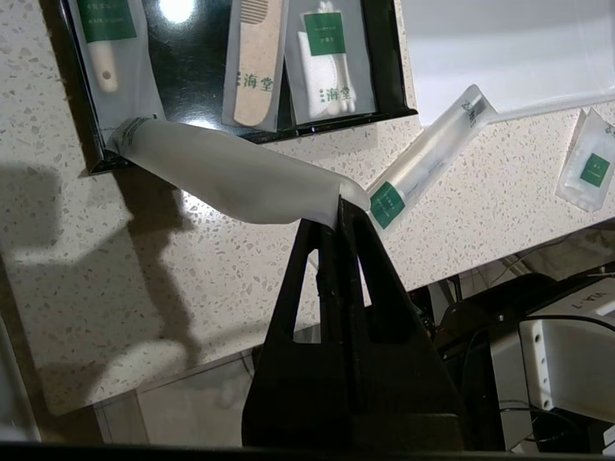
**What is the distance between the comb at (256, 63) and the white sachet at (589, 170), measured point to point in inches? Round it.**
14

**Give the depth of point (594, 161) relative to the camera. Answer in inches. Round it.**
17

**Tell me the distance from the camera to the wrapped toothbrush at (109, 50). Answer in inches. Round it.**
10

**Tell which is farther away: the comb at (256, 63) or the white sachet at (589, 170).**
white sachet

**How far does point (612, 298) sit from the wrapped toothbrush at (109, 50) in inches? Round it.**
25

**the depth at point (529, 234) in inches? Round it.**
17

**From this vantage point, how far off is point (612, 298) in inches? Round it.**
22

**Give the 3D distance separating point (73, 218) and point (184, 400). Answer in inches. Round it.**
42

